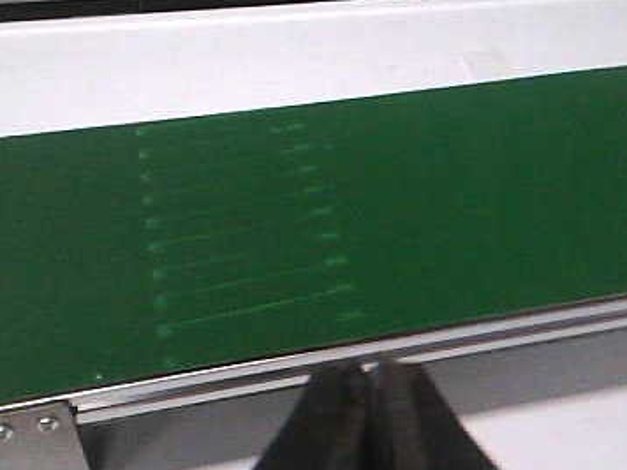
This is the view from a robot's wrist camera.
whether pixel column 180, row 463 is farther from the viewer than pixel column 111, row 386
(1) Yes (2) No
(1)

whether pixel column 370, row 150 is farther from the viewer than pixel column 87, row 298
(1) No (2) Yes
(2)

whether pixel column 439, row 326 is farther from the viewer than pixel column 351, row 449
(1) No (2) Yes
(2)

the camera and pixel column 169, row 358 less than 5.3 in apart?
(1) Yes (2) No
(2)

Work out how far pixel column 111, row 386 is from pixel column 169, row 358.
0.9 in

